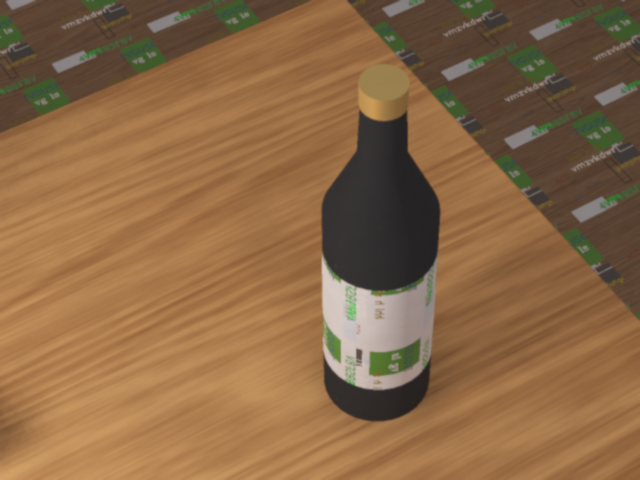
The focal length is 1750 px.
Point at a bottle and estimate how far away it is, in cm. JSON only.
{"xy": [379, 262], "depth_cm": 109.6}
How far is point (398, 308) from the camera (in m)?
1.136
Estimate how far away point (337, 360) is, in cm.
119.9
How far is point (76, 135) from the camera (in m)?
1.413
